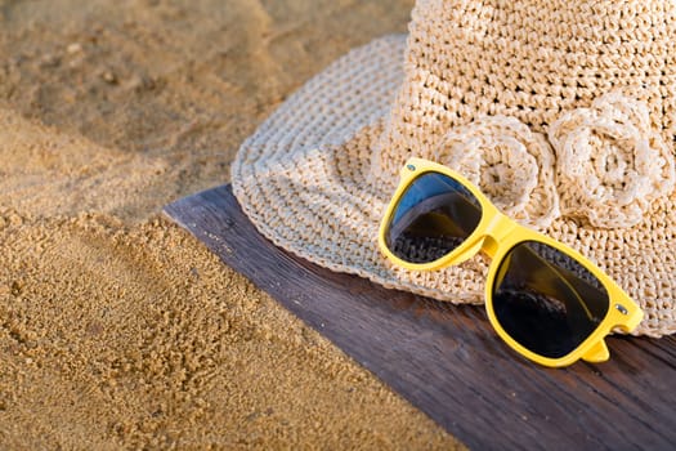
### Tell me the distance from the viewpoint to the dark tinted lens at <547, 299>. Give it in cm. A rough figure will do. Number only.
63

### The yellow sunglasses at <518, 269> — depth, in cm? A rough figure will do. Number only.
63

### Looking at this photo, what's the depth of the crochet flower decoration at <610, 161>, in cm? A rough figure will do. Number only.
65

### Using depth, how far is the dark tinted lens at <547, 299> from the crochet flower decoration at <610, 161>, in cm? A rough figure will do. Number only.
9

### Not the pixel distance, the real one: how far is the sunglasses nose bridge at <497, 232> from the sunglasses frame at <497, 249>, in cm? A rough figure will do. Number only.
1

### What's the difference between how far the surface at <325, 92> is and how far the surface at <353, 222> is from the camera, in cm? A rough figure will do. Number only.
16

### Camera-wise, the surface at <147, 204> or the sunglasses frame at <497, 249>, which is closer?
sunglasses frame at <497, 249>

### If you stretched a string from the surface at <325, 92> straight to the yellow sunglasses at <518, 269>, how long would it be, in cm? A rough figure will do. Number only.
27

